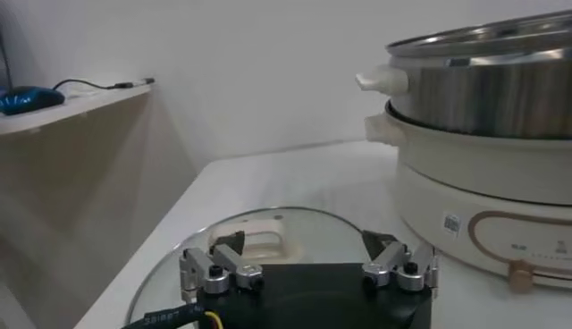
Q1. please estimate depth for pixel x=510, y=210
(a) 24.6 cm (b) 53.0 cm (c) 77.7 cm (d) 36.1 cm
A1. (a)

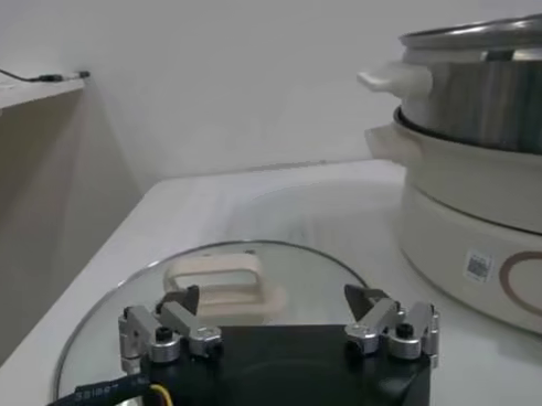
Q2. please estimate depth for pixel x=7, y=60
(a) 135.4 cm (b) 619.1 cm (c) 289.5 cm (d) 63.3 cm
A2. (d)

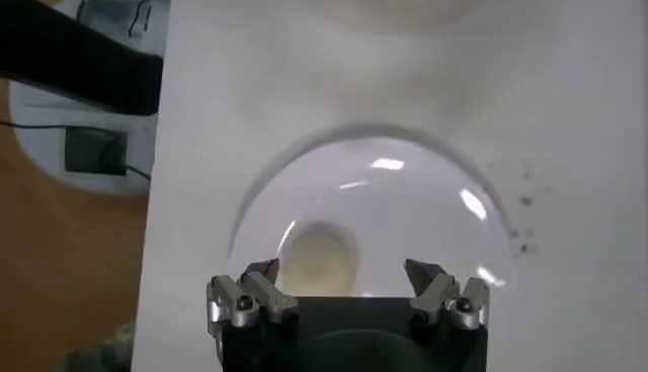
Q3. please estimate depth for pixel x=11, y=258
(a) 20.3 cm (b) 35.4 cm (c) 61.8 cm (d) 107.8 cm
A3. (d)

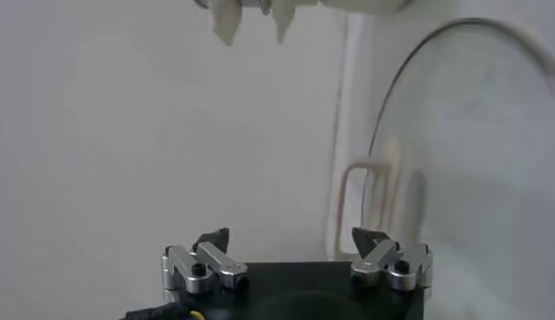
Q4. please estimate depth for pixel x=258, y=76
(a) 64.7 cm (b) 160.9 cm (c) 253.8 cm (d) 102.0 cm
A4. (a)

